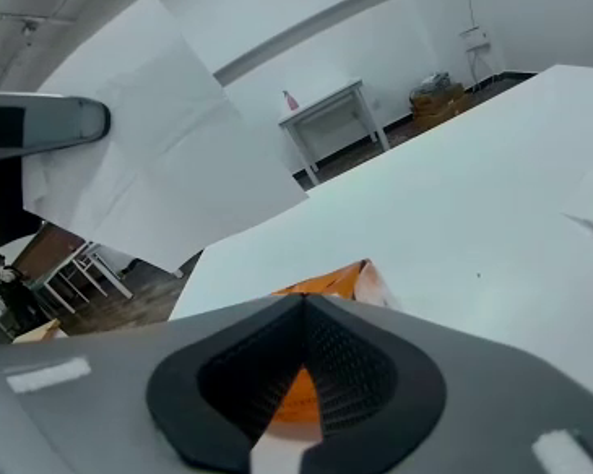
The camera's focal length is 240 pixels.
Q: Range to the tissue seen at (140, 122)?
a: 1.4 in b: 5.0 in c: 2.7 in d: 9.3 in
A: b
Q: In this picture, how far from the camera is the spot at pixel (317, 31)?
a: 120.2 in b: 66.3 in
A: b
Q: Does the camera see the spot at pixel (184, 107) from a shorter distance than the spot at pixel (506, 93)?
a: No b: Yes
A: b
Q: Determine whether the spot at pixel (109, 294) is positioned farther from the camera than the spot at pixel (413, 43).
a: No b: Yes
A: b
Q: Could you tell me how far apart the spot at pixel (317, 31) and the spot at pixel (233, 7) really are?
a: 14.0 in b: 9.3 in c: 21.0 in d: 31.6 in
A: d
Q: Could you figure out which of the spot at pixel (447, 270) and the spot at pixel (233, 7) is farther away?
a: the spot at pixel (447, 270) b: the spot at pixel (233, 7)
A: b
